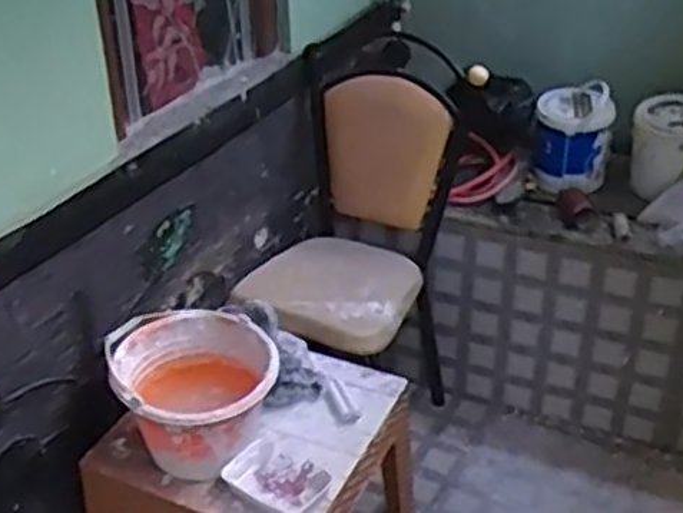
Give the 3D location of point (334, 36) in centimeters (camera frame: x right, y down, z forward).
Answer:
(-1.7, -50.5, 205.4)

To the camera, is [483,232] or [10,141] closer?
[10,141]

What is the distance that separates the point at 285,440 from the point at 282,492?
0.372ft

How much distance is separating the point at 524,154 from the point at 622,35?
0.35 metres

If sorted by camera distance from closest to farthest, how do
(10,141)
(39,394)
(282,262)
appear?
(10,141) → (39,394) → (282,262)

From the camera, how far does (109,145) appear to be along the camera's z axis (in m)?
1.46

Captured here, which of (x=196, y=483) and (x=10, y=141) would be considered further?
(x=196, y=483)

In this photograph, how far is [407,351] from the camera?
2303mm

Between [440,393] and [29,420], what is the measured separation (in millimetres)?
1182

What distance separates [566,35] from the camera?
2106mm

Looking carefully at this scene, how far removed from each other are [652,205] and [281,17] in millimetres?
929

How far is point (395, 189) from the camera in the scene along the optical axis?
207.7cm

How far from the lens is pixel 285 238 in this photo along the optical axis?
2141 millimetres

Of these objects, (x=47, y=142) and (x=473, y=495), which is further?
(x=473, y=495)

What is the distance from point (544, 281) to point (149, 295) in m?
0.92

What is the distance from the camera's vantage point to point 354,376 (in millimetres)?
1762

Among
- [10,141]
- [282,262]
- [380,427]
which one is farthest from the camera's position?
[282,262]

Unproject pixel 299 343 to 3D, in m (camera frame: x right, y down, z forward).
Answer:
(-0.082, 0.171, 1.762)

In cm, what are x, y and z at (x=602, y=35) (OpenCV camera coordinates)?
(60.0, -51.0, 207.3)

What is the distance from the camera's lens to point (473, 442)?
2.20m

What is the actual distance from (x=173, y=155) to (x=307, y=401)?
1.685 ft

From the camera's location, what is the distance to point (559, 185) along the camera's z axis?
82.90 inches

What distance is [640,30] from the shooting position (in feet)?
6.66
